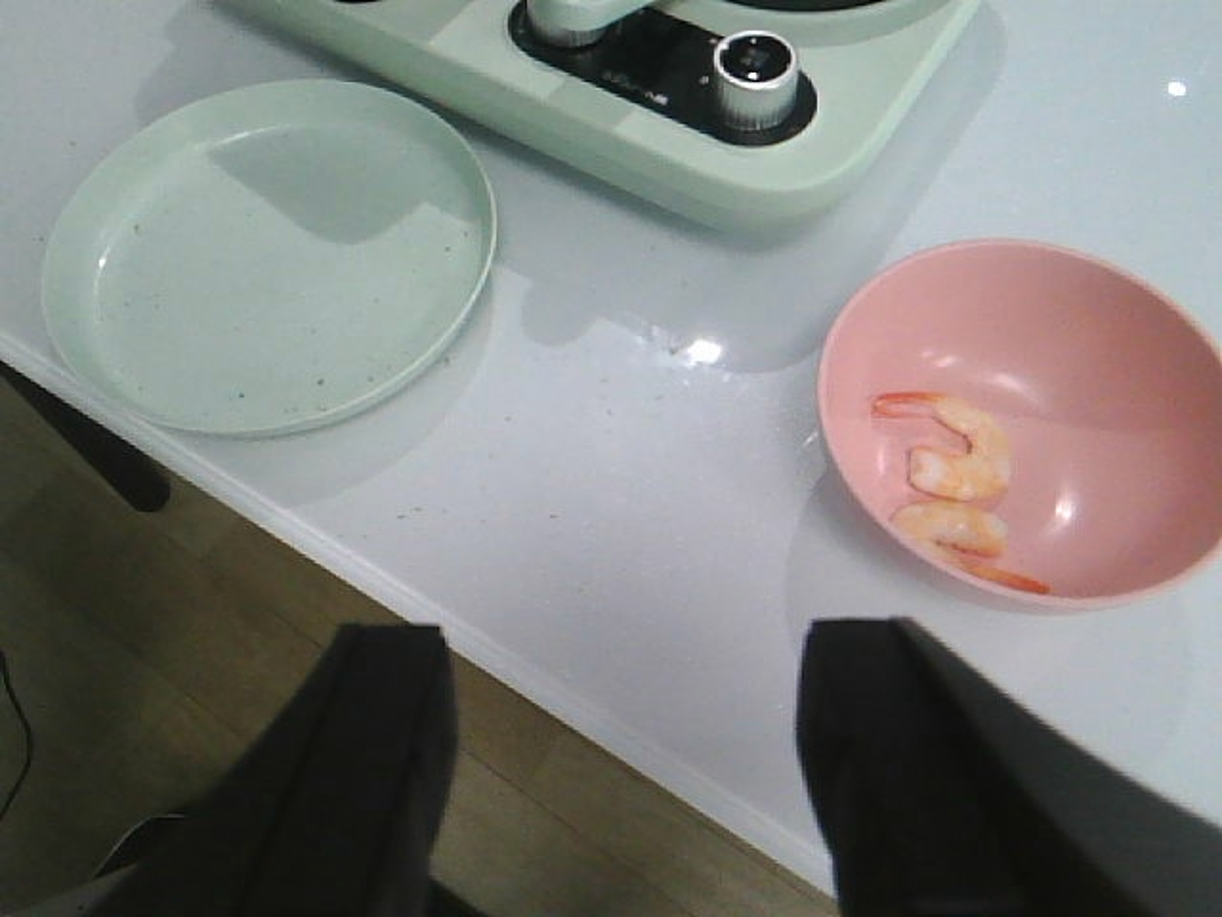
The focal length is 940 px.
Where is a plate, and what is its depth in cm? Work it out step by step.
Location: (273, 256)
Opposite edges: (46, 257), (491, 257)
Span in the image = 491 - 46 = 445 px
Actual span ≈ 18.3 cm
Distance from the camera = focal length * actual span / span in the image = 940 * 18.3 / 445 = 38.7 cm
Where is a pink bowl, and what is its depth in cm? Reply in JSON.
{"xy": [1100, 381], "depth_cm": 34.1}
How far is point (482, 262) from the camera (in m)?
0.395
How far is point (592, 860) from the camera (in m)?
1.012
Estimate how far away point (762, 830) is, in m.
0.296
